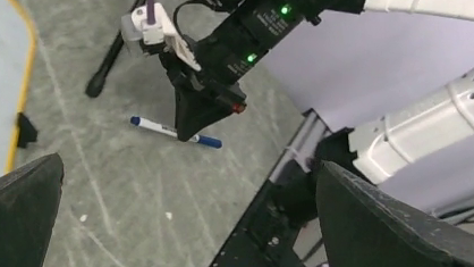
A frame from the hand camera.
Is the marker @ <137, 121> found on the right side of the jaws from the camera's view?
no

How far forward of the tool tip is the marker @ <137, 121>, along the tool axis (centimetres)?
24.9

